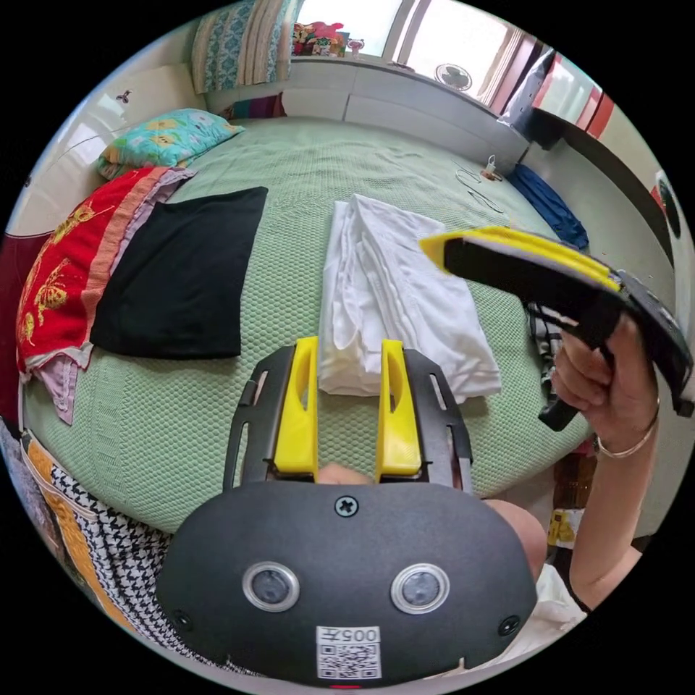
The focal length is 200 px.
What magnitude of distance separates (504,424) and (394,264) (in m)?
0.251

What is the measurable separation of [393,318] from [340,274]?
7.9cm

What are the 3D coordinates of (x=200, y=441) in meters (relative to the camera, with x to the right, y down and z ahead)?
(-0.147, 0.089, 0.156)

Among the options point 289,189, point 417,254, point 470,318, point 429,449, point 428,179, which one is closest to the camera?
point 429,449

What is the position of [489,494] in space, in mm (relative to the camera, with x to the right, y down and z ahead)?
(185, 189, 190)

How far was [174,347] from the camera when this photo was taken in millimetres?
161

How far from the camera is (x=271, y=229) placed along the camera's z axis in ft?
0.807

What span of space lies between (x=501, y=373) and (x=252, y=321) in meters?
0.327

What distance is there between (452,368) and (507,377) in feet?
0.451

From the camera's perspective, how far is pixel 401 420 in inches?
2.97

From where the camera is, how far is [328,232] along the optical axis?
255mm

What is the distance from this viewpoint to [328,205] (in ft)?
0.928

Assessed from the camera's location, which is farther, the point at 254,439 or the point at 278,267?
the point at 278,267

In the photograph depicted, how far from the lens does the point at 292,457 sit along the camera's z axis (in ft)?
0.208

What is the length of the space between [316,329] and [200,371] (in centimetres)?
13.0

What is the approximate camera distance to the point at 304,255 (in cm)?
23.5

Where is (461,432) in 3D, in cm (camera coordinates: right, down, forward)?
(4.5, 3.3, 7.1)

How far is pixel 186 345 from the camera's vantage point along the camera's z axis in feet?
0.539

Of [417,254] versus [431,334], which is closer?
[431,334]

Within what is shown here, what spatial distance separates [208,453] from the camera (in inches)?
6.05

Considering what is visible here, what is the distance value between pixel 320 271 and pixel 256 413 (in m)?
0.197

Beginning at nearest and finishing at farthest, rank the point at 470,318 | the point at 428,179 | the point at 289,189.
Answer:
1. the point at 470,318
2. the point at 289,189
3. the point at 428,179

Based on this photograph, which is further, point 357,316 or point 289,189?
point 289,189
